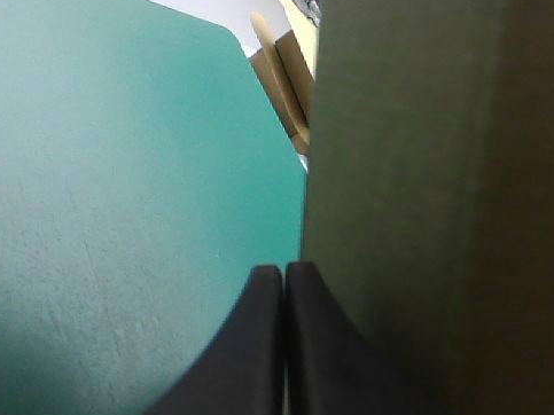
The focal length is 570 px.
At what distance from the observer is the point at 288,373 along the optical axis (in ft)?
0.356

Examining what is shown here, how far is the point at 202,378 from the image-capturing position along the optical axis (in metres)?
0.078

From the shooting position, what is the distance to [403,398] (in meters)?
0.072

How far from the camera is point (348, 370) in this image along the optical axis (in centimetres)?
7.9

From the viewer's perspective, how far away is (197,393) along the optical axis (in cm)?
7.5

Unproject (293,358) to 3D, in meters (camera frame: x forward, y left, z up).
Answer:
(0.100, -0.003, -0.026)

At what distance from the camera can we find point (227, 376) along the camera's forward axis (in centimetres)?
7.9

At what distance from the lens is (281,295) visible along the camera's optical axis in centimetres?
10.4

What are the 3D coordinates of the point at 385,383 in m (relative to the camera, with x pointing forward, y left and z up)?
(0.076, -0.014, -0.023)

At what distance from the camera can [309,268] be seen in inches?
4.45

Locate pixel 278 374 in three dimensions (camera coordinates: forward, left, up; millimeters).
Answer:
(96, 0, -27)

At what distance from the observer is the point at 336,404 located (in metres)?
0.071
